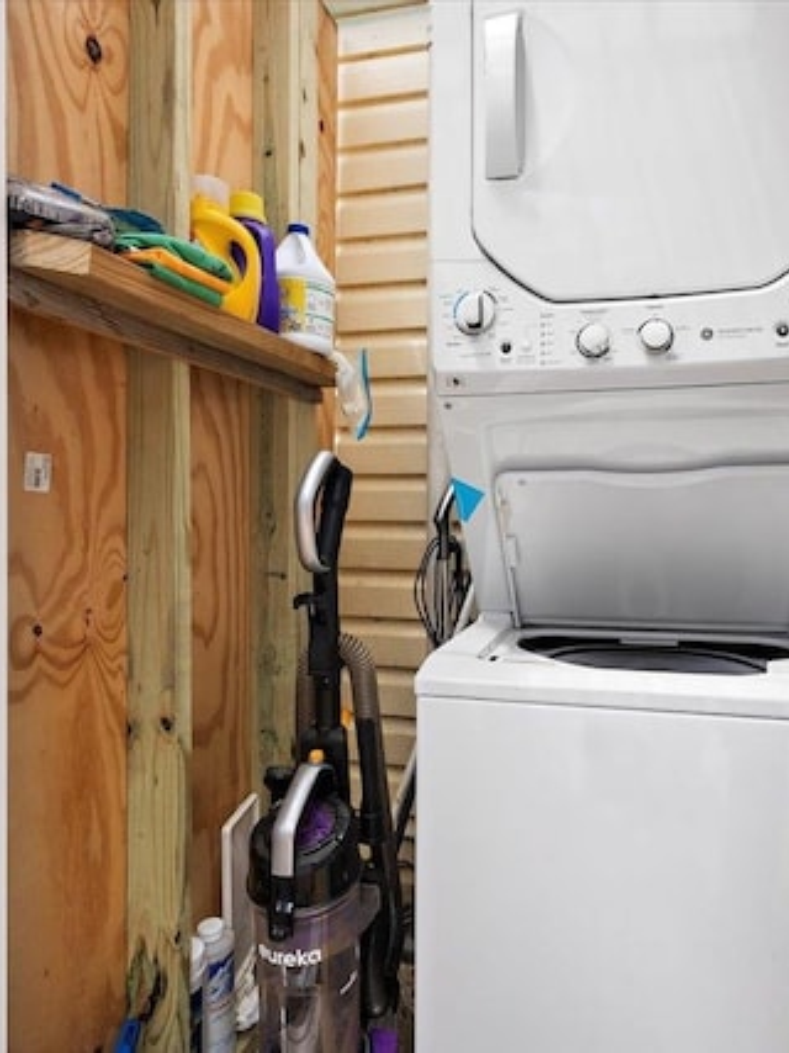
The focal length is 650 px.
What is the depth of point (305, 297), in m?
1.564
